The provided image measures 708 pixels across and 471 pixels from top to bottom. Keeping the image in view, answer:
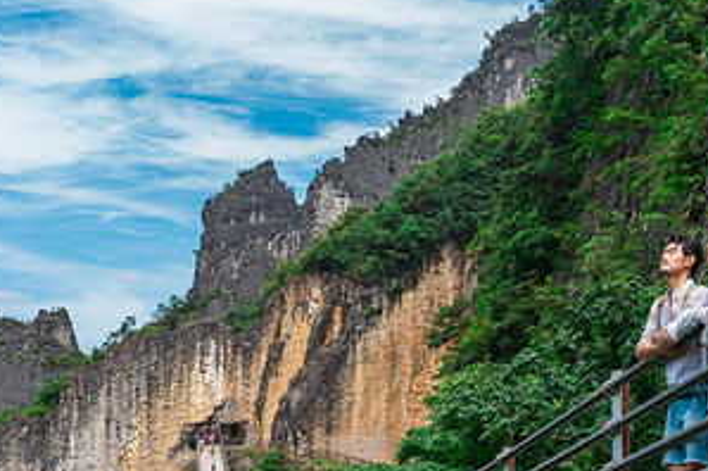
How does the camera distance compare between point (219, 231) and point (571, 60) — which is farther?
point (219, 231)

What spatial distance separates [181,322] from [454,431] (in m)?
37.4

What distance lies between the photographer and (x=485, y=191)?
3034 centimetres

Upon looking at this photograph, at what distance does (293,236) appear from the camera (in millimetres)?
55903

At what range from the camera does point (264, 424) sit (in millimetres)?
32602

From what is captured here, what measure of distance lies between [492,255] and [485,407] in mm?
12648

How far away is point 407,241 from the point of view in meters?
30.2

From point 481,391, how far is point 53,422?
2484 cm

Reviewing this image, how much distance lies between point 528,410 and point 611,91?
11092 millimetres

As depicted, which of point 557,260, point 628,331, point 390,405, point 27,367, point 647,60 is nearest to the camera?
point 628,331

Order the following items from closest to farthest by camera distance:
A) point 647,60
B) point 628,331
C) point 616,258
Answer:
point 628,331, point 616,258, point 647,60

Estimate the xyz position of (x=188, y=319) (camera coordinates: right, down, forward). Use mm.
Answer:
(-6541, 3400, 48736)

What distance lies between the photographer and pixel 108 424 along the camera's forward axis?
110 ft

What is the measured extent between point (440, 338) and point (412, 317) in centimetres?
503

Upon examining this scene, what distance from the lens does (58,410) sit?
33854mm

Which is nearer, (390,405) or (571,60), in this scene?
(571,60)

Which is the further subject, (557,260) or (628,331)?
(557,260)

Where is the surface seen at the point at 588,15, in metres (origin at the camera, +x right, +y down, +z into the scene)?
(4.17, -3.92, 21.18)

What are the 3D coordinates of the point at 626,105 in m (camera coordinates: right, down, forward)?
(4.28, -2.04, 18.57)

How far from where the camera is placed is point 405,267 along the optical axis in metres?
30.4

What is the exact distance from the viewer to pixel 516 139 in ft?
88.0

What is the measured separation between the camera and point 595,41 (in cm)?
1986

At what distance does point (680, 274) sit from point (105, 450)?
3116 cm
